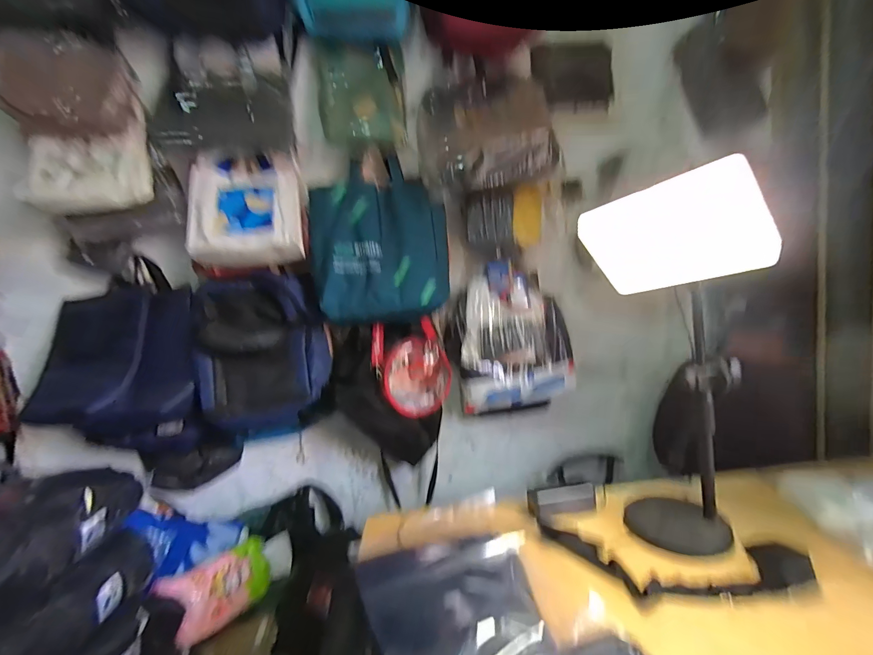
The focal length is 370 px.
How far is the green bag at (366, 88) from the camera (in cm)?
110.8
